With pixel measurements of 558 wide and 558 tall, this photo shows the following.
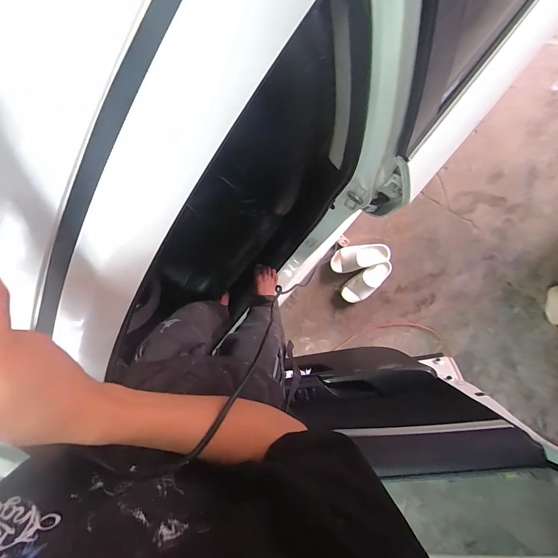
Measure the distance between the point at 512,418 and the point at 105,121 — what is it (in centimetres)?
105.5

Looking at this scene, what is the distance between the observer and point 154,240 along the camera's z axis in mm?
327

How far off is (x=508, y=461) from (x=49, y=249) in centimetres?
116.3

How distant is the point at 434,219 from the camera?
1.415m

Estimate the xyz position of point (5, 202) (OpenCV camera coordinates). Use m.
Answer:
(-0.260, -0.073, 0.298)

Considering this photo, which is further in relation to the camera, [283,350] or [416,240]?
[416,240]

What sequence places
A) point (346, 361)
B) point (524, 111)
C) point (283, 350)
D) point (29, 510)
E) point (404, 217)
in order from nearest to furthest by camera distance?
1. point (29, 510)
2. point (283, 350)
3. point (524, 111)
4. point (404, 217)
5. point (346, 361)

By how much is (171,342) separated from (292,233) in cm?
60.5

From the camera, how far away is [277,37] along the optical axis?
0.892 feet

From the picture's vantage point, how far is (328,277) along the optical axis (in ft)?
4.851

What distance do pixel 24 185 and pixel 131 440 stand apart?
0.253 metres

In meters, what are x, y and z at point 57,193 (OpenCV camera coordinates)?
(-0.208, -0.080, 0.295)

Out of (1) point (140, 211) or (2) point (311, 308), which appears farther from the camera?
(2) point (311, 308)

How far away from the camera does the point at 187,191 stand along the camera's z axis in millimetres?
310

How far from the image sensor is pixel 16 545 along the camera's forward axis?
0.254 metres

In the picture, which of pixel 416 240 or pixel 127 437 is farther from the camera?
pixel 416 240

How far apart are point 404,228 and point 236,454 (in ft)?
4.342

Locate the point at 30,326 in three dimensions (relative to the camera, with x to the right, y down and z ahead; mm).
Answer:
(-282, 53, 357)

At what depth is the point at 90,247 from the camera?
12.16 inches

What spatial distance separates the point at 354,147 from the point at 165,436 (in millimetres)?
517

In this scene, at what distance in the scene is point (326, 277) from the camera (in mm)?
1484

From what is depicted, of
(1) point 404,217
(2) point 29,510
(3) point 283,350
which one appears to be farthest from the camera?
(1) point 404,217

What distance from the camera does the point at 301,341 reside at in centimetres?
157.3
